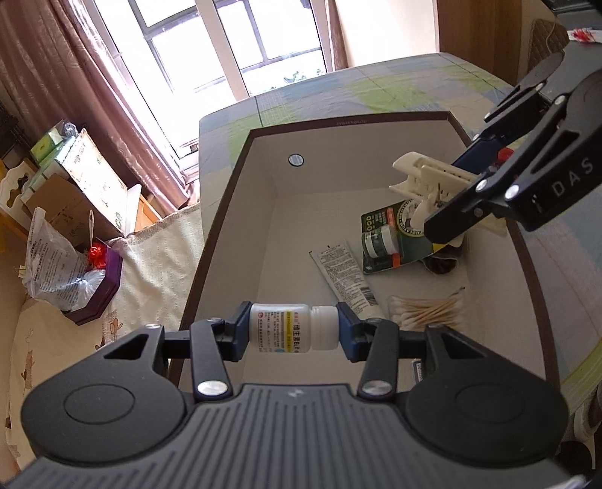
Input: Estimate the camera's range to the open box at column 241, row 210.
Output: 11.2 inches
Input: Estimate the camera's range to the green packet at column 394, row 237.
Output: 11.4 inches
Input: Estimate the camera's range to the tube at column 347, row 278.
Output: 11.1 inches
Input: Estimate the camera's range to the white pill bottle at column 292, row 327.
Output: 5.1 inches
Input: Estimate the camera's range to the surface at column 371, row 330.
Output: 4.1 inches
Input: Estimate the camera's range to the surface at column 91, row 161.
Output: 36.2 inches
